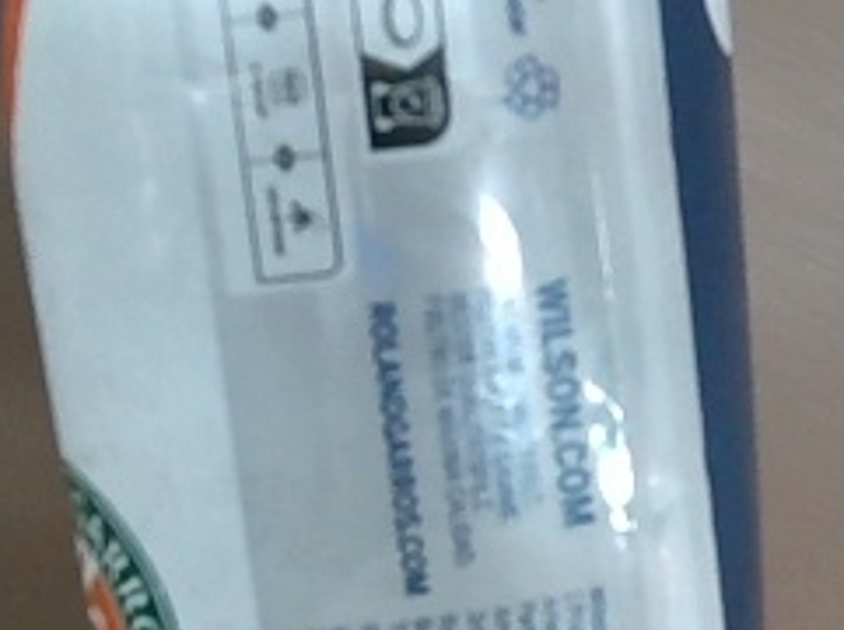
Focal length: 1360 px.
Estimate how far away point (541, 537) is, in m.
0.108
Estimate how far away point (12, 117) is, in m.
0.104
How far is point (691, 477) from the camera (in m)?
0.111
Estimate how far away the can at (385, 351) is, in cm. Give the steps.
Physical size: about 5.6 cm
Endpoints: (49, 375), (747, 326)
Size in pixels = sqrt((747 - 49)^2 + (375 - 326)^2) = 700 px
Distance from the camera = focal length * physical size / size in pixels = 1360 * 5.6 / 700 = 10.9 cm
